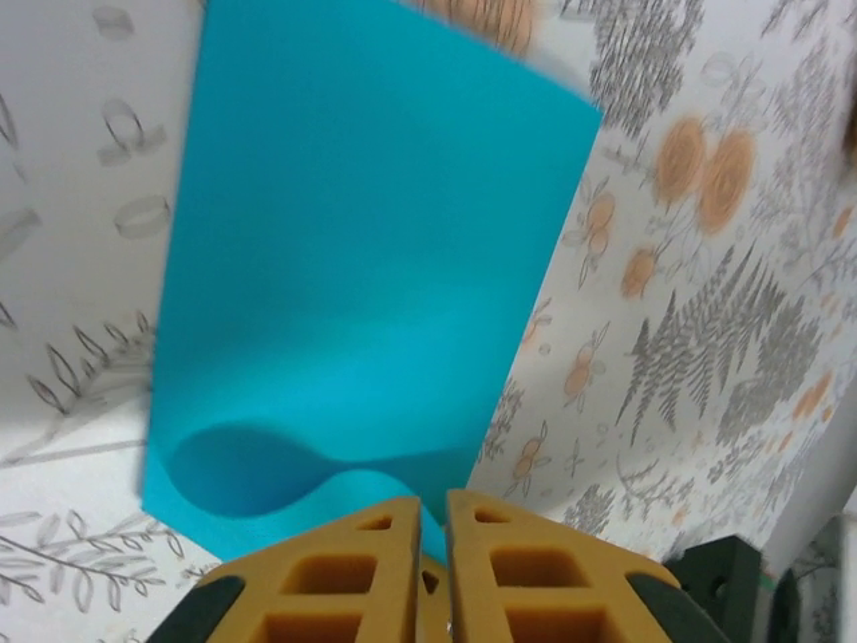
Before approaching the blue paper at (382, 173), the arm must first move 1.0cm left and 5.3cm up.
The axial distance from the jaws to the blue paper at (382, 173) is 3.9cm.
